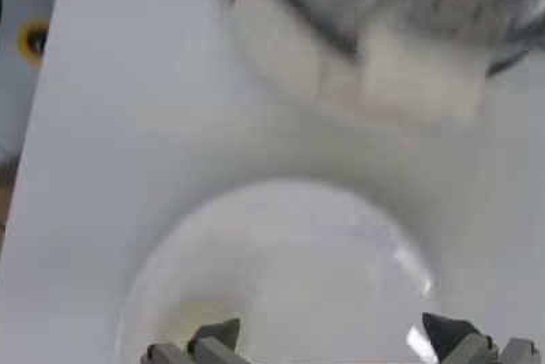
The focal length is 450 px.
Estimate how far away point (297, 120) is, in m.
0.446
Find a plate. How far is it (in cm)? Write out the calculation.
Location: (290, 258)
Edges: (117, 356), (416, 245)
Apparent size = √((416 − 117)² + (356 − 245)²) = 319 px
True size ≈ 29.4 cm
Depth = focal length × true size ÷ apparent size = 450 × 29.4 ÷ 319 = 41.5 cm
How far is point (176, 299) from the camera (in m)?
0.398
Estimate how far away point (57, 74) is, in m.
0.383
